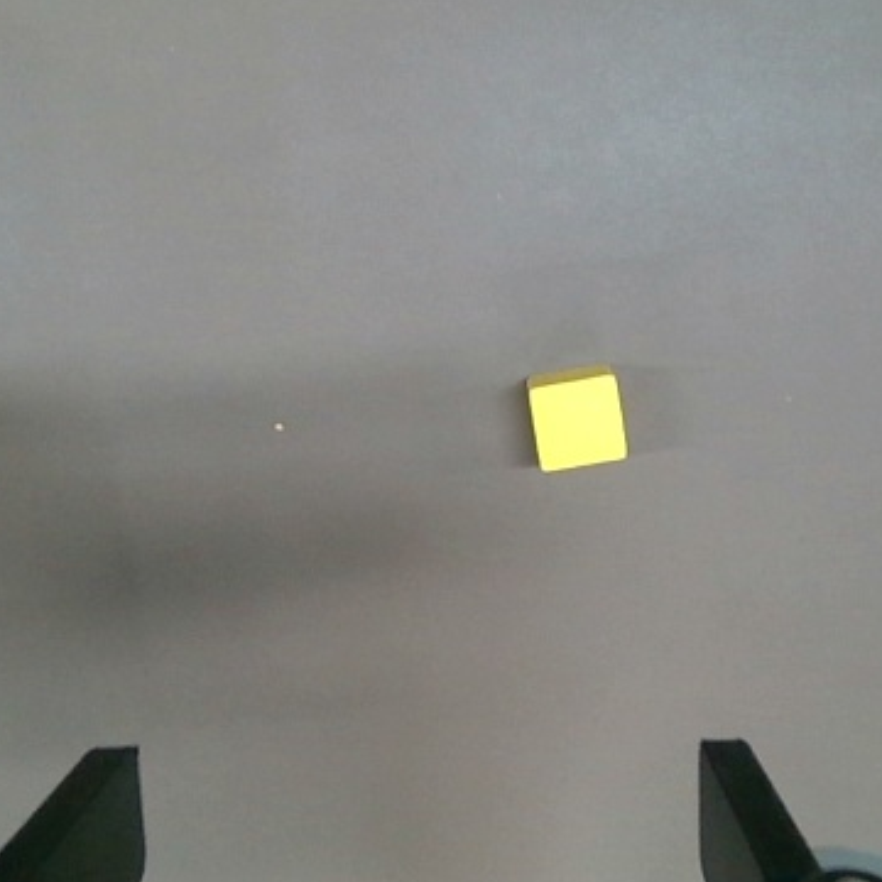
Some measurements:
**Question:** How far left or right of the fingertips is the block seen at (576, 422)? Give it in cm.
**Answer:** 6.7 to the right

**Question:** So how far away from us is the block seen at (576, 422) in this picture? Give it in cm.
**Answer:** 53.9

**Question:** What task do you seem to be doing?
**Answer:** I seem to be getting ready to pick something up, as my gripper is open and empty, though the photo alone doesn't confirm it.

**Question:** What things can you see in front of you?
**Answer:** I can see a yellow block on a plain grey surface, with the two dark fingers of my gripper at the bottom edge.

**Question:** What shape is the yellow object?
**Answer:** Cube-like, with slightly rounded corners

